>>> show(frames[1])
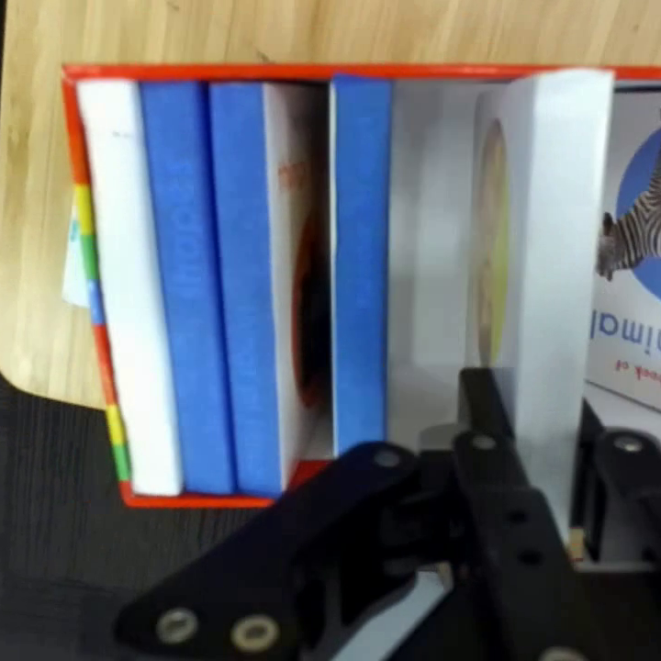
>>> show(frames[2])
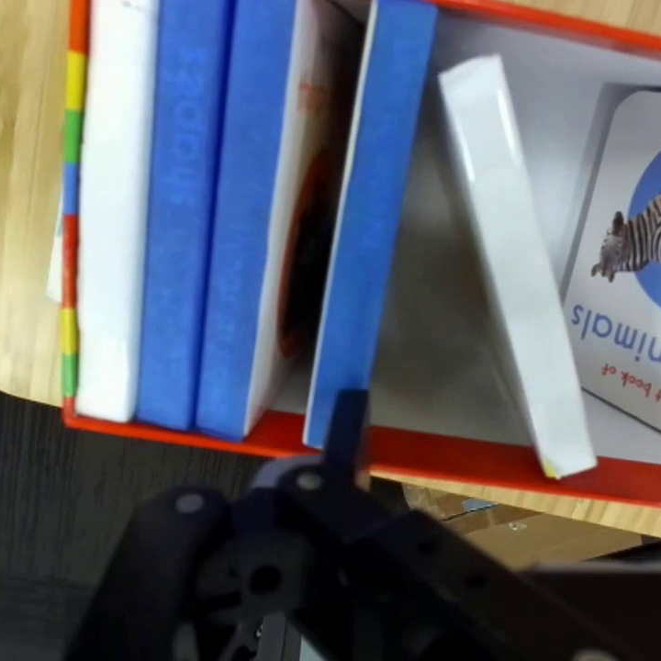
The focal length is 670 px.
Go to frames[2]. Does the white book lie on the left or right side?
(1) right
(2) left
1
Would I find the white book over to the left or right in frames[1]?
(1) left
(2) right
1
